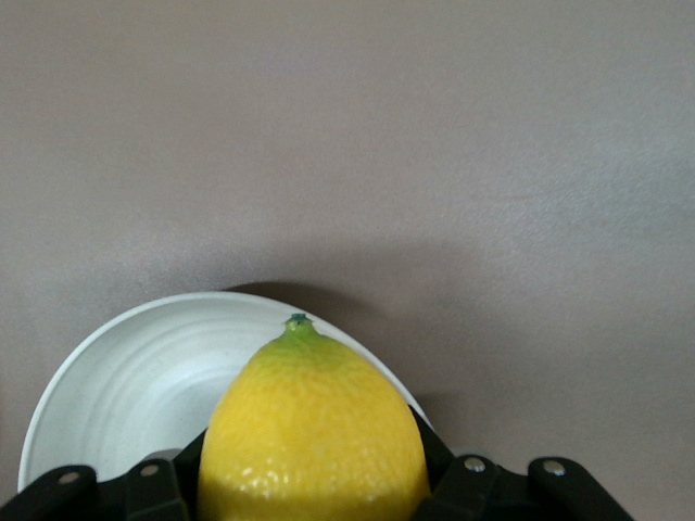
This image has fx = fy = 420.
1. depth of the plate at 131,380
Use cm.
Close to 20.0 centimeters.
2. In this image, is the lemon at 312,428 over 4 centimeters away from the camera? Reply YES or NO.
YES
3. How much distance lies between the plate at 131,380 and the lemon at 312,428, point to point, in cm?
Roughly 14.0 centimeters.
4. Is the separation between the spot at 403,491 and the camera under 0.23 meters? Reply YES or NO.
YES
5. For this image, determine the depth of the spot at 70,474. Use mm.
Depth: 105 millimeters.
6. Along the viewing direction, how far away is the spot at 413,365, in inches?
Somewhere near 7.5 inches.
